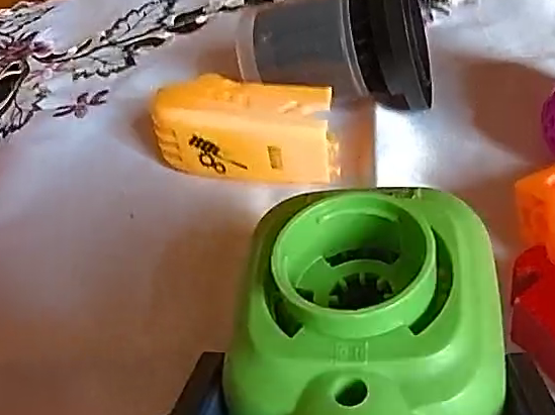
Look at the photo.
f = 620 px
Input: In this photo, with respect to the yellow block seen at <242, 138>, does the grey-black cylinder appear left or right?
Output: Right.
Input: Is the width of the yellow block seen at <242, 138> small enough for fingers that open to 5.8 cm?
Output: Yes.
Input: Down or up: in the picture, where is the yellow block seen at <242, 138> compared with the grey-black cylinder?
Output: Down.
